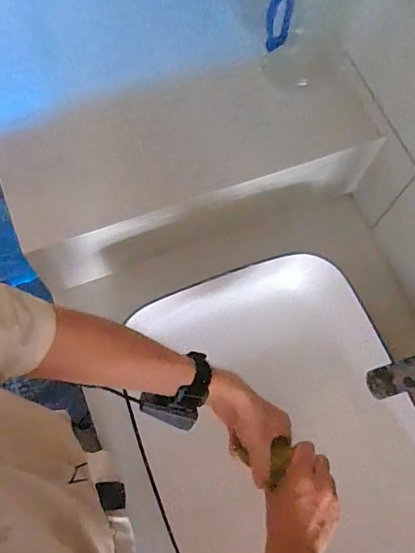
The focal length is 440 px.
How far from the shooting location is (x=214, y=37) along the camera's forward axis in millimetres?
955

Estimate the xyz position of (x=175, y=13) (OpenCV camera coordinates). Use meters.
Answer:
(-0.066, -0.515, 0.965)

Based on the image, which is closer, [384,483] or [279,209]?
[384,483]

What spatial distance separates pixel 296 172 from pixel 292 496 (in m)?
0.520

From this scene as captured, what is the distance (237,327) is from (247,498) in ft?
0.899

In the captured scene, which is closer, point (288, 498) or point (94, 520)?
point (94, 520)

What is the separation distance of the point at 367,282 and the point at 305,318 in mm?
236

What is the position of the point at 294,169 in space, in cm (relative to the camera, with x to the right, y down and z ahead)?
(14.6, -17.0, 77.6)

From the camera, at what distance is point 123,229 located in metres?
0.719

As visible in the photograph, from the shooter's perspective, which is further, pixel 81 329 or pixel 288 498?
pixel 288 498

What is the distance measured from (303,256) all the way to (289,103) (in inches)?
11.70

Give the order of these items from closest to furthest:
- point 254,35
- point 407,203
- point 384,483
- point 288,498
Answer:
point 288,498
point 384,483
point 407,203
point 254,35

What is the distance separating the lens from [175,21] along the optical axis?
0.972m

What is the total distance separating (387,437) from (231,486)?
25.5 cm

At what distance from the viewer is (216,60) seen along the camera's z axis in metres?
0.962

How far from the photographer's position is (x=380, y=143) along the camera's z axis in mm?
809

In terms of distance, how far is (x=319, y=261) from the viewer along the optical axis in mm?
715

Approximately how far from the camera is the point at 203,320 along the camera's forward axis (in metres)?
0.742

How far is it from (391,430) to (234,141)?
1.891 ft

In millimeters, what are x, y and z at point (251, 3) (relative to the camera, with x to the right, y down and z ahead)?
(79, -484, 880)

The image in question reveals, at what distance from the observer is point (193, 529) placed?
64.9 cm

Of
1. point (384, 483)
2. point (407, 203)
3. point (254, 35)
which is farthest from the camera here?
point (254, 35)

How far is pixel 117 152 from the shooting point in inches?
33.65
